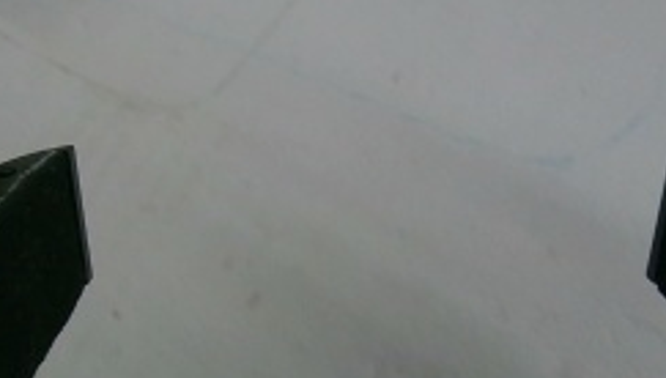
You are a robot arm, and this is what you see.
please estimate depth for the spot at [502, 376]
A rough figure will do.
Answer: Close to 160 mm.
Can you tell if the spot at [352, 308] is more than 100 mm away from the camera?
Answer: Yes.
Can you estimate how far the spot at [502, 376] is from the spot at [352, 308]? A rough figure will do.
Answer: It's about 43 mm.
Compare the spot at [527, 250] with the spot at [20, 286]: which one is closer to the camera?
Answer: Going with the spot at [20, 286].
